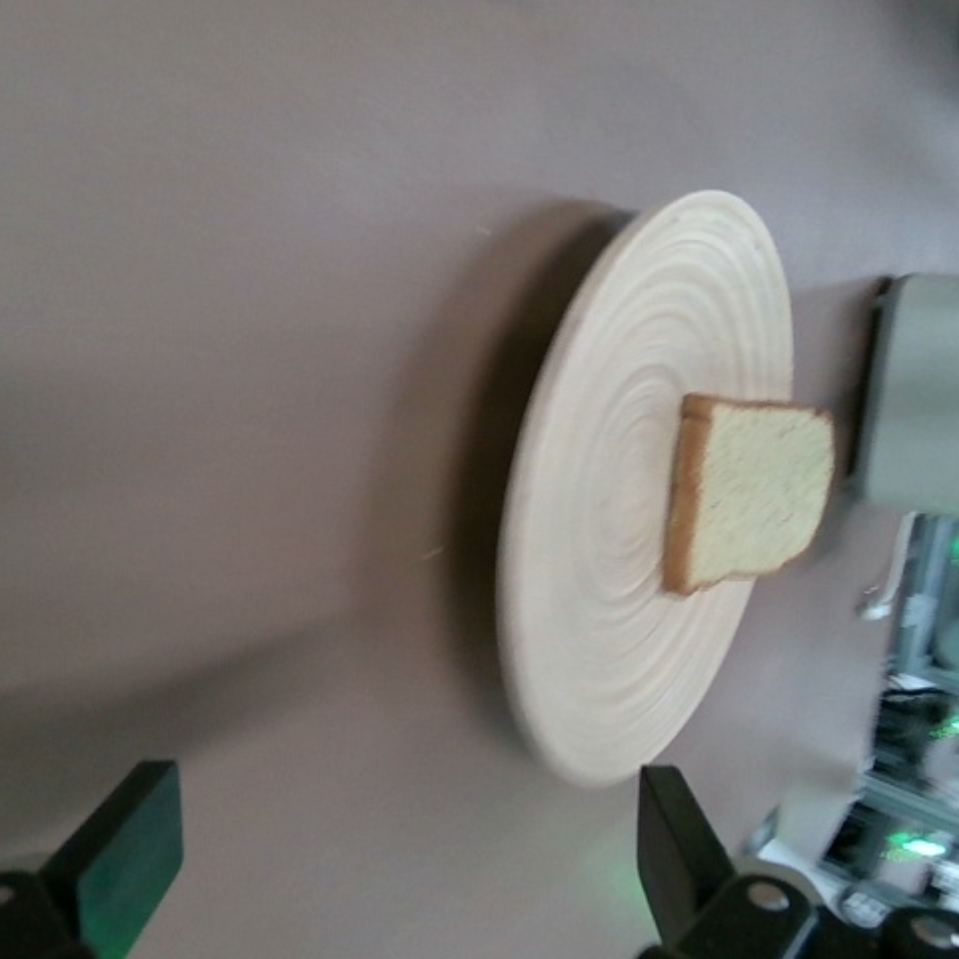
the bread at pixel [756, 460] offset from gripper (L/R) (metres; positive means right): 0.18
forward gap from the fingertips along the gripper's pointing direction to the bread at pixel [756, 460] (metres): 0.28
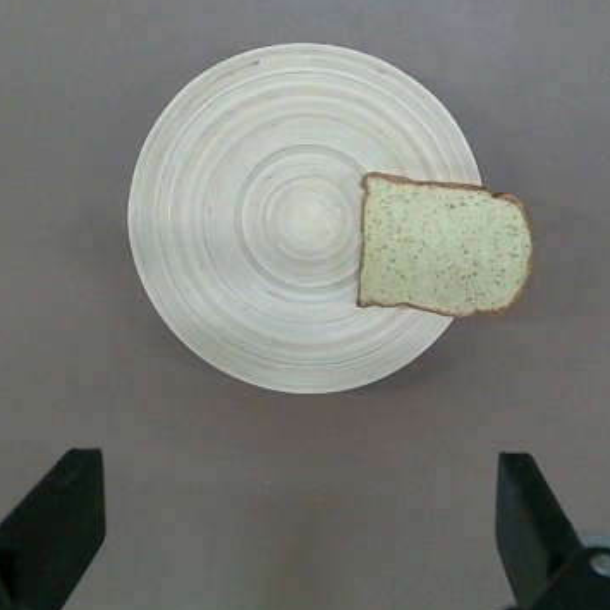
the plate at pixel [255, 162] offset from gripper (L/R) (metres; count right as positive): -0.07
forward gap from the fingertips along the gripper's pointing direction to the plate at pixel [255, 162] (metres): 0.41
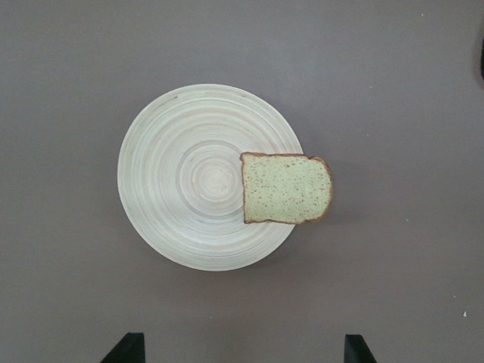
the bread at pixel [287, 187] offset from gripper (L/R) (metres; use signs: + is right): 0.04
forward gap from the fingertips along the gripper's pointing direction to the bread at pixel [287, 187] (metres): 0.36
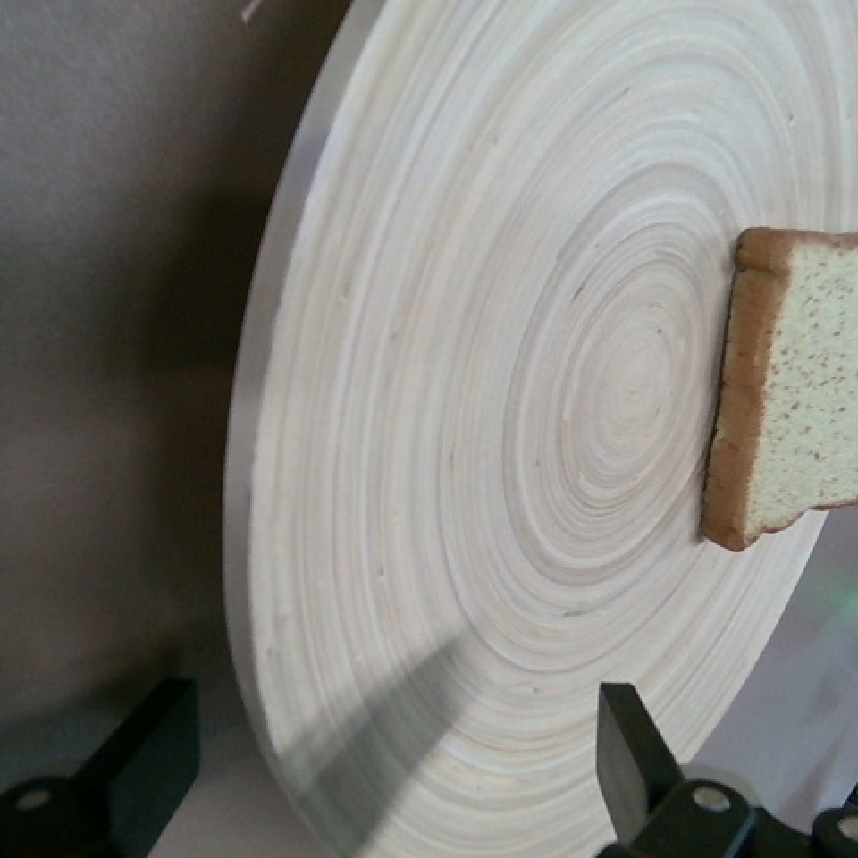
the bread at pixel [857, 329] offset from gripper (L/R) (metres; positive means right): 0.16
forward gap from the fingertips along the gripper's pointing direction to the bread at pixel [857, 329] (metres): 0.09
